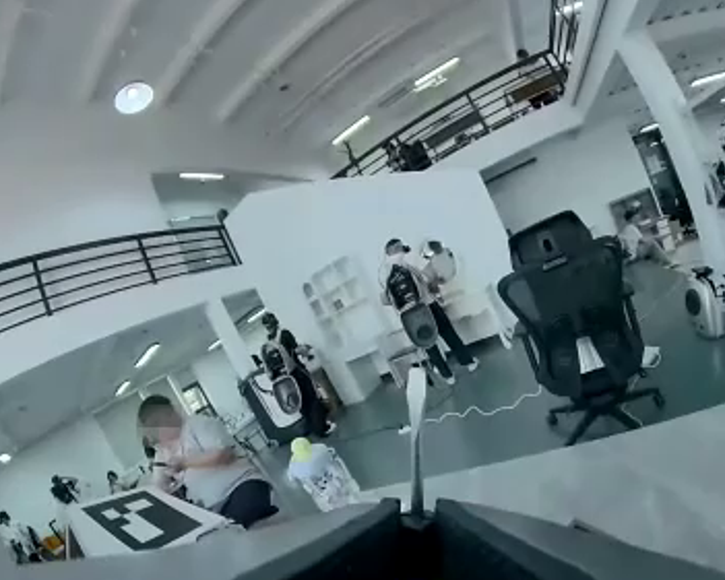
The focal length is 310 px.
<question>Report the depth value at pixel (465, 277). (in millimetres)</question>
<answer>3694mm.</answer>
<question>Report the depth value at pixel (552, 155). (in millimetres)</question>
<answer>4573mm.</answer>
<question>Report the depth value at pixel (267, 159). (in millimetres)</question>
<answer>7311mm.</answer>
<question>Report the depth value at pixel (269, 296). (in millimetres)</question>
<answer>5089mm.</answer>
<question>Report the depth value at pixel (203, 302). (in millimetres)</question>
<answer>4623mm.</answer>
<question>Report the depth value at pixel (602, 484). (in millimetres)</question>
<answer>339mm.</answer>
